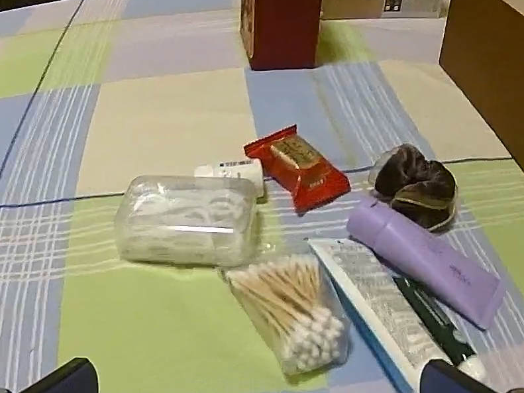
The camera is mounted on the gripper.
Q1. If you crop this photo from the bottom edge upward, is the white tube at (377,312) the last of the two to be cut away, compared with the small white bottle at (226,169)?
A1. no

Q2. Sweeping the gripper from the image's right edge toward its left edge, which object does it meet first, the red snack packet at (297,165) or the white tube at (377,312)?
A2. the white tube

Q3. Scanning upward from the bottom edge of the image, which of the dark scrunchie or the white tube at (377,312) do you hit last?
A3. the dark scrunchie

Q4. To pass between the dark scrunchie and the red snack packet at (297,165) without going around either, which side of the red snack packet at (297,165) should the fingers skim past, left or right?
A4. right

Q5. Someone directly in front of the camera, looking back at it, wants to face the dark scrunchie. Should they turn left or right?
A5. left

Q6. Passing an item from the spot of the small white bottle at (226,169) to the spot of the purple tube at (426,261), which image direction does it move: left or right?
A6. right

